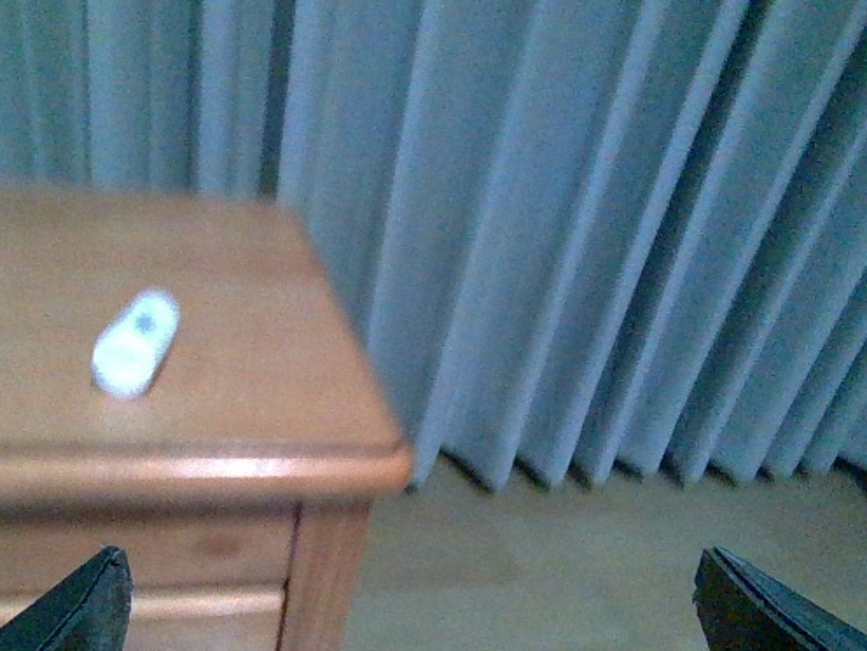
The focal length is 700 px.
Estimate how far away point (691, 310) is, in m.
1.041
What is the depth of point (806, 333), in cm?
106.3
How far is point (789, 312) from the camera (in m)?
1.073
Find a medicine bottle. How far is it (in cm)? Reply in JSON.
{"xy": [133, 342], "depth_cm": 33.2}
